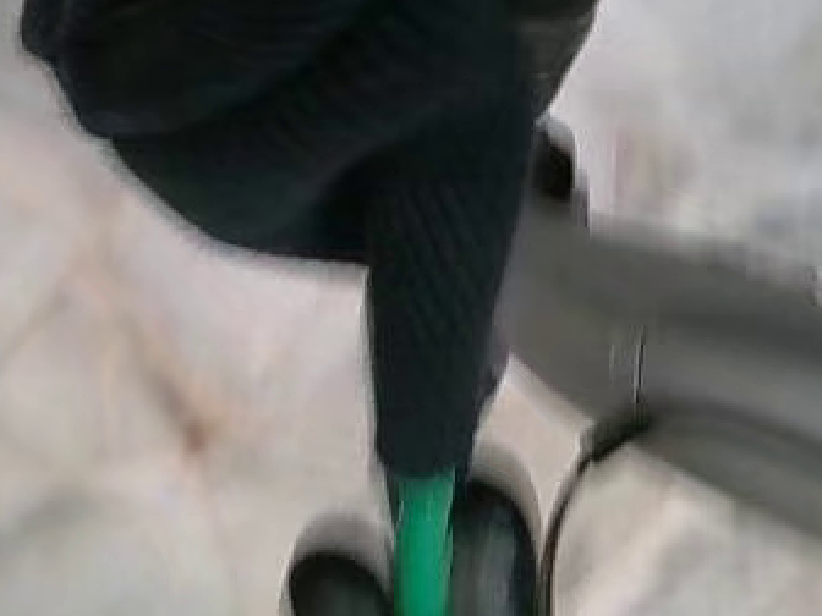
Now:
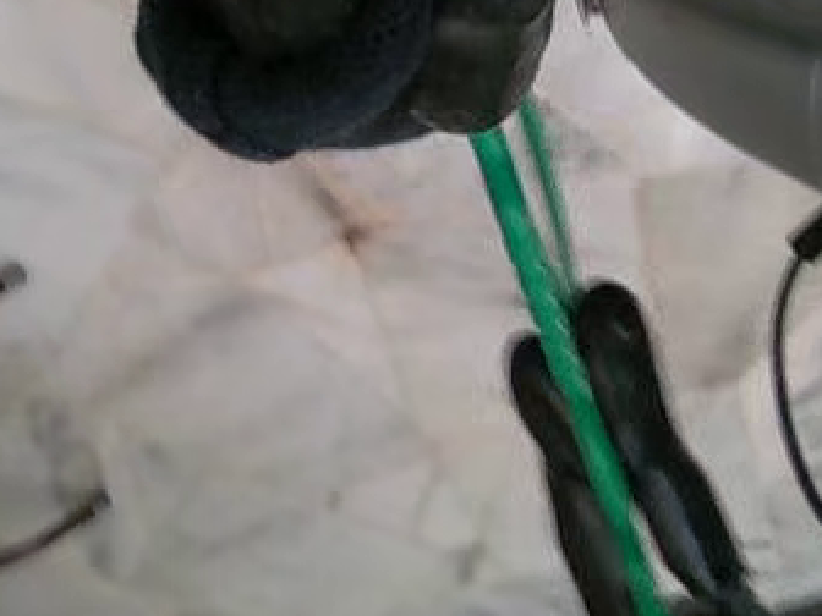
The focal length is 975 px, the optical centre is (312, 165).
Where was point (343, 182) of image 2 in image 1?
[190, 375]
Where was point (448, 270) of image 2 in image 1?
[291, 474]
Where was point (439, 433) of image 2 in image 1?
out of view
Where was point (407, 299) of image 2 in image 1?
[248, 504]
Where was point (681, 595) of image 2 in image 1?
out of view
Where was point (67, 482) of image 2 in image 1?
out of view
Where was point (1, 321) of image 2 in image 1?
out of view
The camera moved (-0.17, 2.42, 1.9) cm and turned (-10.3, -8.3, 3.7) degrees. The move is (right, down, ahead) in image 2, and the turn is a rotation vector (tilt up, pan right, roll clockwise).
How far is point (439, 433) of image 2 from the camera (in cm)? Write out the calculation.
Match in image 1: out of view, so can't triangulate
Estimated depth ~ 129.0 cm
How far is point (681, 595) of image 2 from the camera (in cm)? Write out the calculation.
Match in image 1: out of view, so can't triangulate
Estimated depth ~ 25.5 cm
